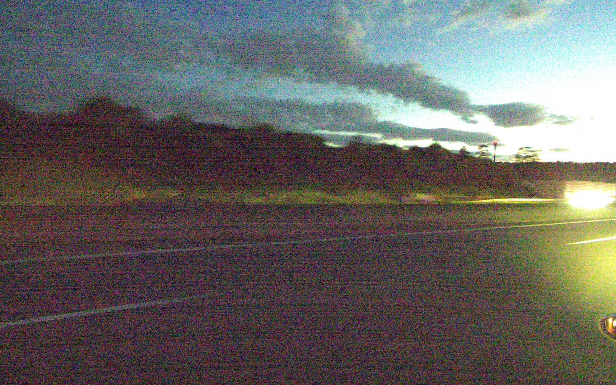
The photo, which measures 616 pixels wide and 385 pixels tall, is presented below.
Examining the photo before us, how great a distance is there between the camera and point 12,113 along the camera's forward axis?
2706 centimetres

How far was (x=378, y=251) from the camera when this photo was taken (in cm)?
792

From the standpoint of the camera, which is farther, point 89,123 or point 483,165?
point 483,165

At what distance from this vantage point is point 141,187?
27.5 metres

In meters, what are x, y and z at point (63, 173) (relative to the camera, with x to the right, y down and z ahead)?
(-20.12, -1.70, 25.73)

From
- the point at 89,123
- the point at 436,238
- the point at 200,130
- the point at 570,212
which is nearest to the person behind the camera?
the point at 436,238

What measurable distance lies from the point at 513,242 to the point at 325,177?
30.6 metres

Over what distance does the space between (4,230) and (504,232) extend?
15.5m

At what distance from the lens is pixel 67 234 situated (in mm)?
7822

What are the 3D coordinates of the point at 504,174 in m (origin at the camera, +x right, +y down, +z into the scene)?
(37.73, -3.83, 61.43)

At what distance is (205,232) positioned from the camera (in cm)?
945

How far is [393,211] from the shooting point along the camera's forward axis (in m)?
13.4

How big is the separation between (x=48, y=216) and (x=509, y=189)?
7049 cm

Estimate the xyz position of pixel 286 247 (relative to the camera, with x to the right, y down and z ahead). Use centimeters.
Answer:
(-60, 131, 817)

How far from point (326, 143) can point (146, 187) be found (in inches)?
986

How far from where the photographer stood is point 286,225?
35.7ft

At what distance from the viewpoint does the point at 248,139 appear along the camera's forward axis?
36284mm

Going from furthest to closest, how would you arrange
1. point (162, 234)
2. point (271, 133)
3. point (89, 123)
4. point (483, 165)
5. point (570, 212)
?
1. point (483, 165)
2. point (271, 133)
3. point (89, 123)
4. point (570, 212)
5. point (162, 234)

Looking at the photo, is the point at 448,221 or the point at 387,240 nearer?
the point at 387,240

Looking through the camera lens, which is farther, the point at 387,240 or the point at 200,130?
the point at 200,130

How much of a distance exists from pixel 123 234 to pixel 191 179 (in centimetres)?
2373

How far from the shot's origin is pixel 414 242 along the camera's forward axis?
9.42m

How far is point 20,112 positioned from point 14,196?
10.7 m
